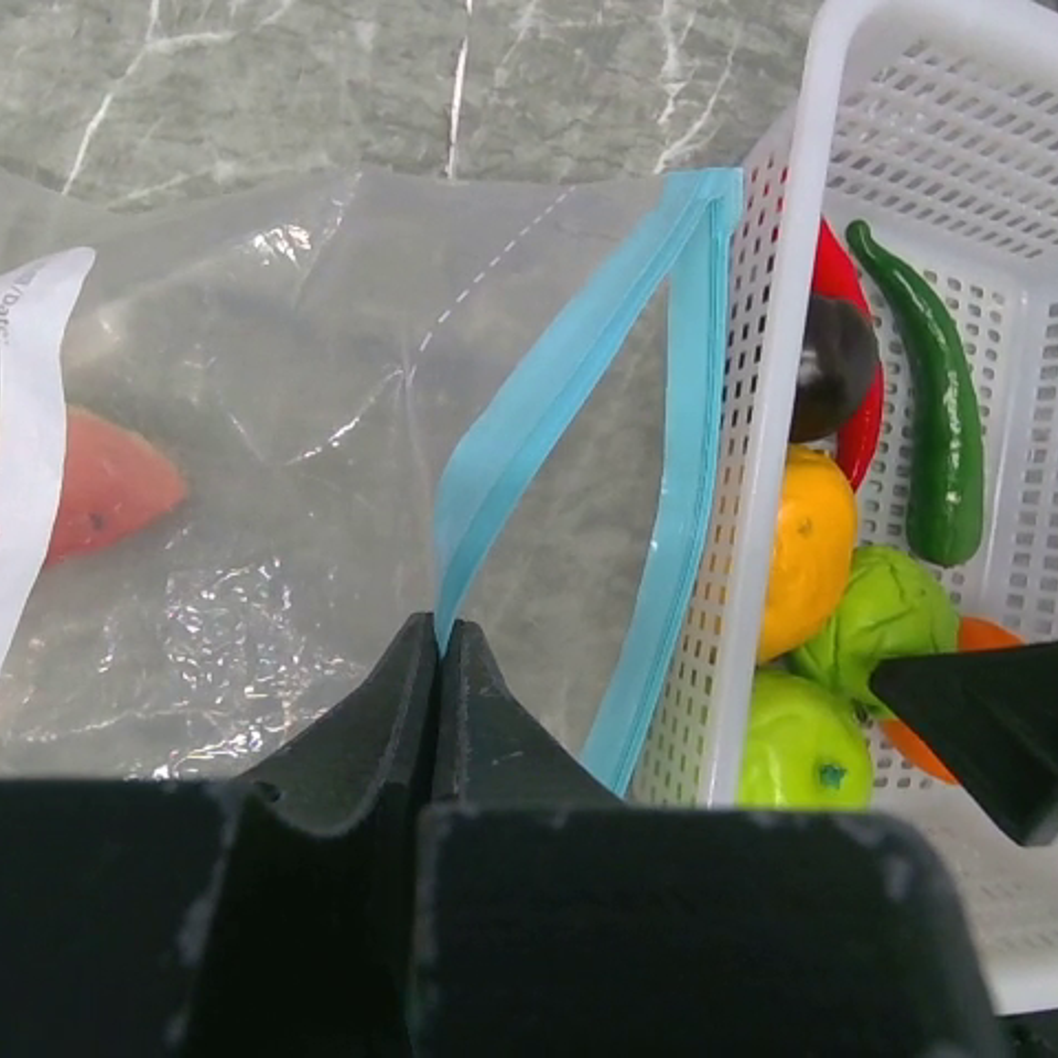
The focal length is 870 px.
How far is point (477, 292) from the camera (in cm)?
33.8
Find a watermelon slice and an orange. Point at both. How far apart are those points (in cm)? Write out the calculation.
Watermelon slice: at (122, 483), depth ~ 28.3 cm
Orange: at (818, 516), depth ~ 32.0 cm
Gap in the image plane ~ 24.3 cm
Depth gap = 32.0 - 28.3 = 3.7 cm
Straight-line distance = sqrt(gap in the image plane**2 + depth gap**2) = sqrt(24.3**2 + 3.7**2) = 24.6 cm
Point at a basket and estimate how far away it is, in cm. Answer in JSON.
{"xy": [1028, 175], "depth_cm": 34.2}
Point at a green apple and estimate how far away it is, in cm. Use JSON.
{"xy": [807, 754], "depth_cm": 31.5}
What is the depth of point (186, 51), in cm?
29.4
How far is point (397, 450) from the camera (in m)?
0.33
